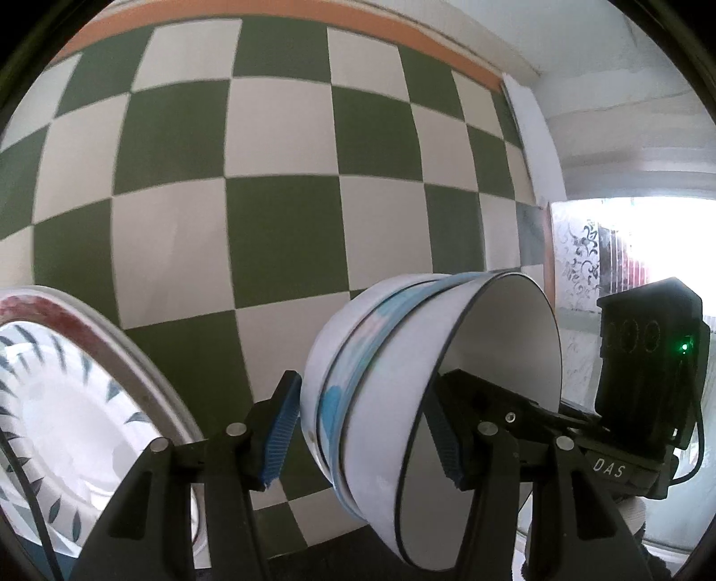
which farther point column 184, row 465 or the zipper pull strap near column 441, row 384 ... Not found.
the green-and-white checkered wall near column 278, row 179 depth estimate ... 150 mm.
